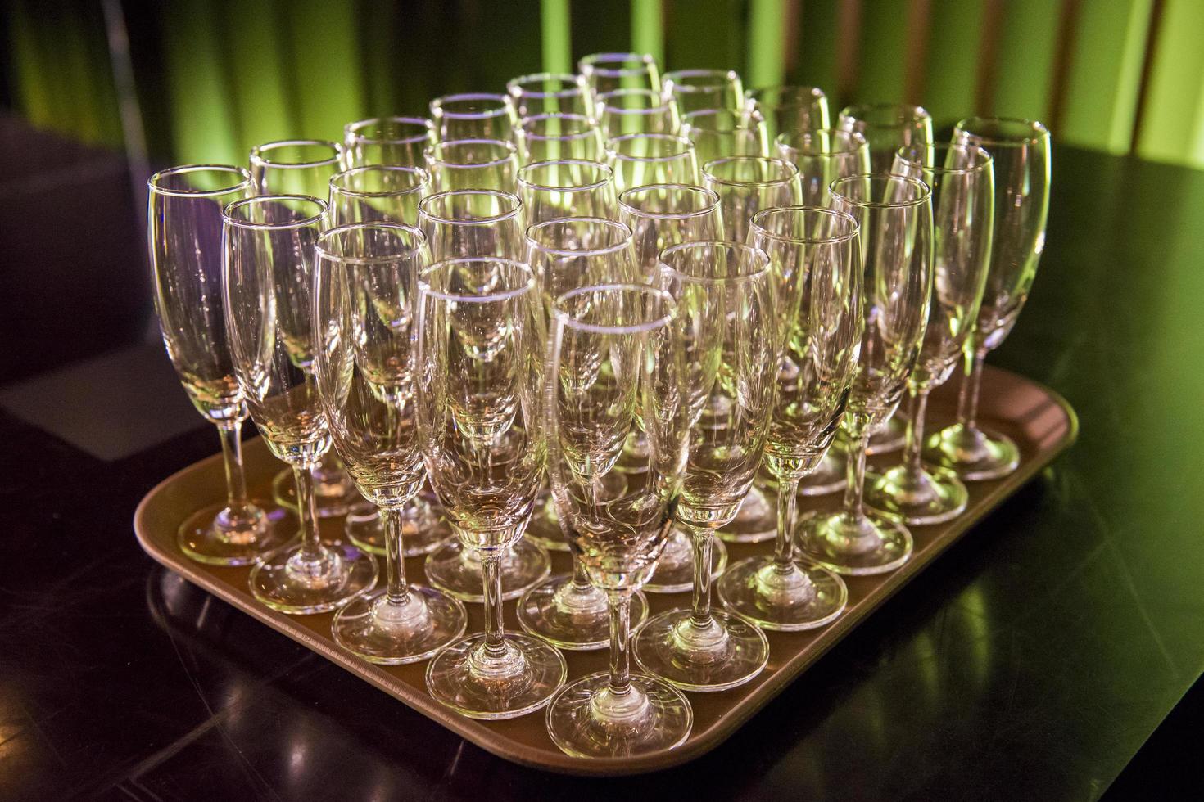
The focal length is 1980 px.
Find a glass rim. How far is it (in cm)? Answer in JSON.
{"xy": [615, 328], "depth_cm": 75.4}
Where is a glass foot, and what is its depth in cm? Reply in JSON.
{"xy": [617, 717], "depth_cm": 85.1}
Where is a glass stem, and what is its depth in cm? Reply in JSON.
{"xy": [620, 641], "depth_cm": 85.7}
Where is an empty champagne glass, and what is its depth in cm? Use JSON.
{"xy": [606, 512], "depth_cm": 81.4}
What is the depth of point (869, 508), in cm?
105.0
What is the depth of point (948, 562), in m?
0.971
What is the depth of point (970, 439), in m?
1.112
